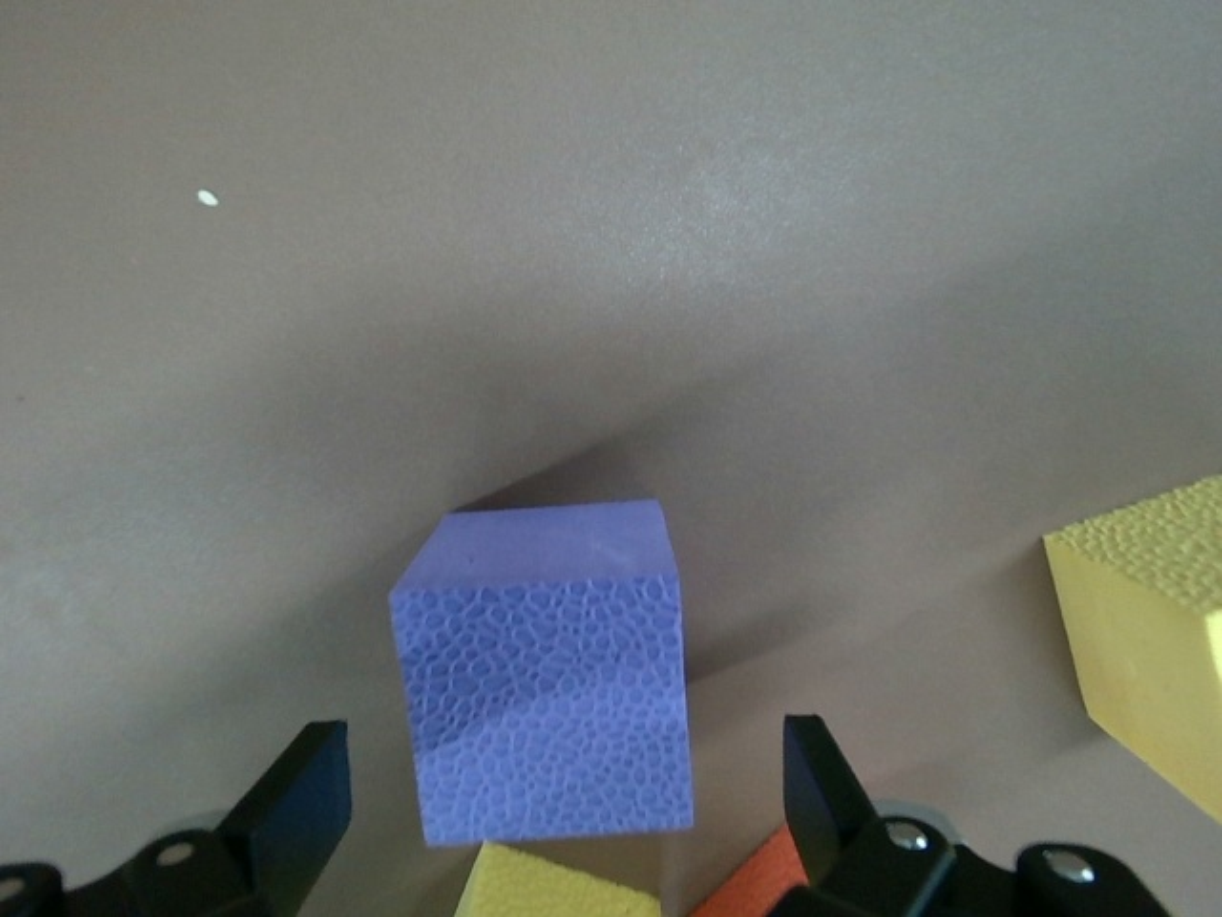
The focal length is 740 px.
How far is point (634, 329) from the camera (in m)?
0.199
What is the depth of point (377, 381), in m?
0.200
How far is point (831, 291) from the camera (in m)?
0.198
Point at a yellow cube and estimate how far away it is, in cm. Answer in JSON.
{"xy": [510, 883], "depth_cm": 22.0}
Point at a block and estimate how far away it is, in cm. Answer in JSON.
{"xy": [537, 619], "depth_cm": 15.6}
